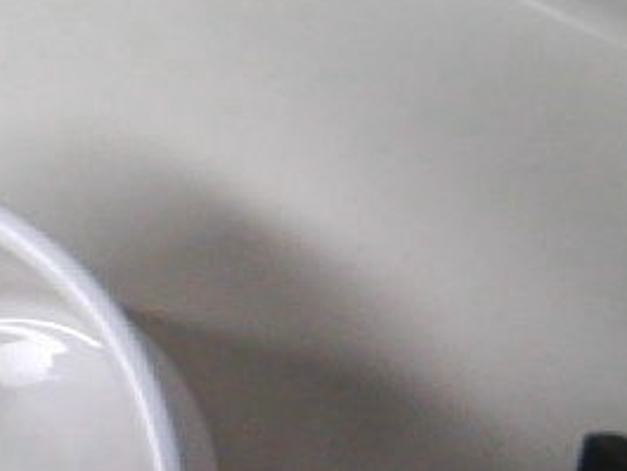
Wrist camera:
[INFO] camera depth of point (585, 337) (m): 0.224
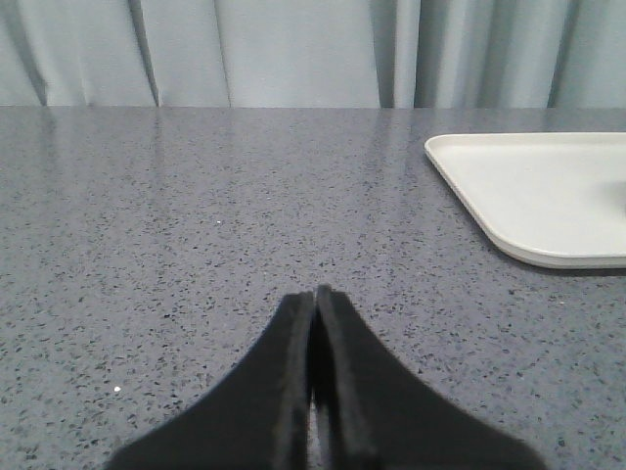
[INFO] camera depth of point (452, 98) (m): 0.585
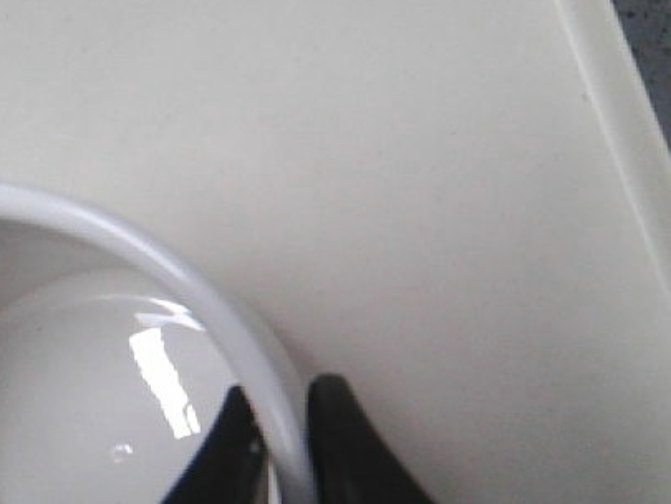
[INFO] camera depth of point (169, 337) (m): 0.187
